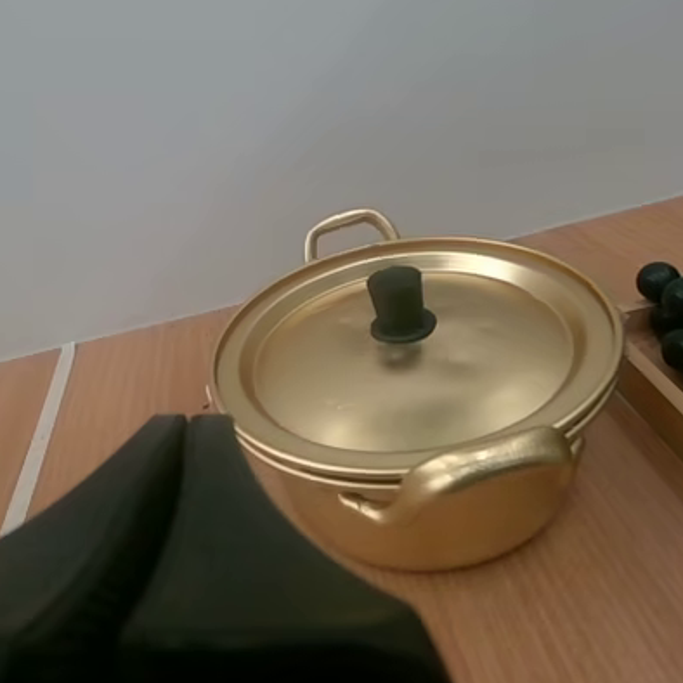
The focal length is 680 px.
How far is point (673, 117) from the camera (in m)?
0.471
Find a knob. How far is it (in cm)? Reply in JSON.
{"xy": [403, 321], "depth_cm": 28.0}
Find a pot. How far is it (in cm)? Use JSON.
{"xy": [418, 382], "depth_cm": 25.9}
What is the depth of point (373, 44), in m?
0.431
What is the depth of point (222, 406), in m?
0.274
